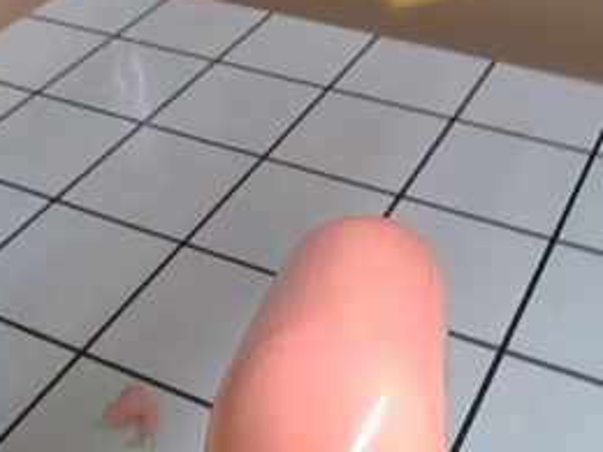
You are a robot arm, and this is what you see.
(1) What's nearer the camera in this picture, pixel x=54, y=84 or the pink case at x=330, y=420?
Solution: the pink case at x=330, y=420
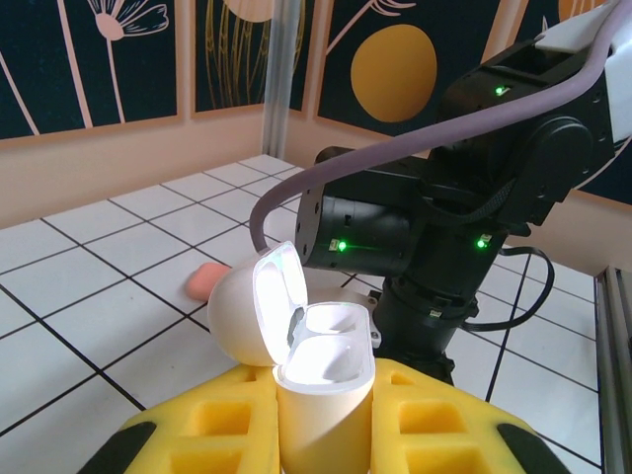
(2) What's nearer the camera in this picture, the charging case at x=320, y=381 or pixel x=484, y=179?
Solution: the charging case at x=320, y=381
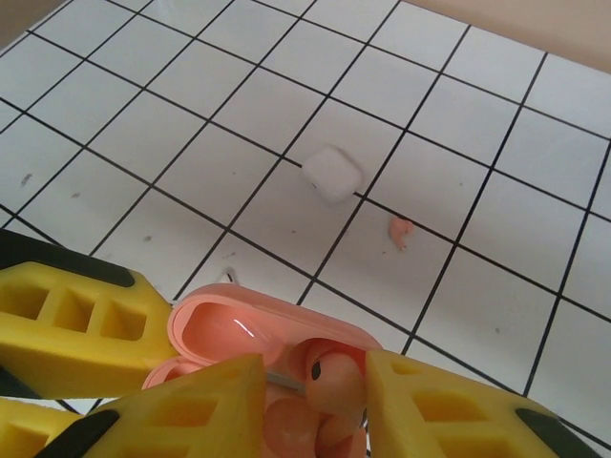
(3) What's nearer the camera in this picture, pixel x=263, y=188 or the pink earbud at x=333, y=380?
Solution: the pink earbud at x=333, y=380
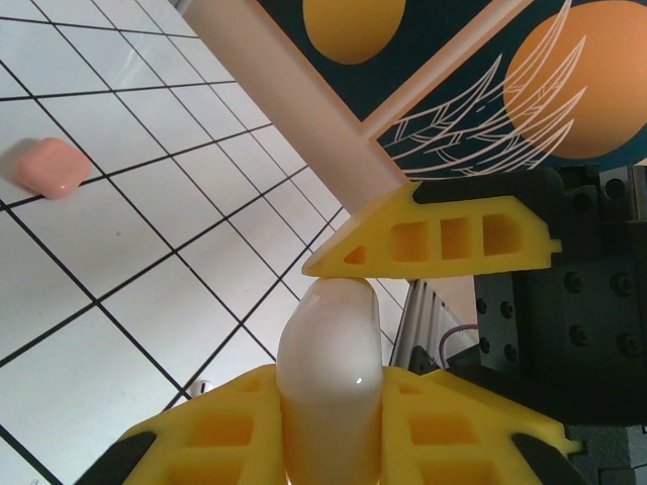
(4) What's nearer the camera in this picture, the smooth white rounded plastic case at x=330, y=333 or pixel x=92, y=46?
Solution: the smooth white rounded plastic case at x=330, y=333
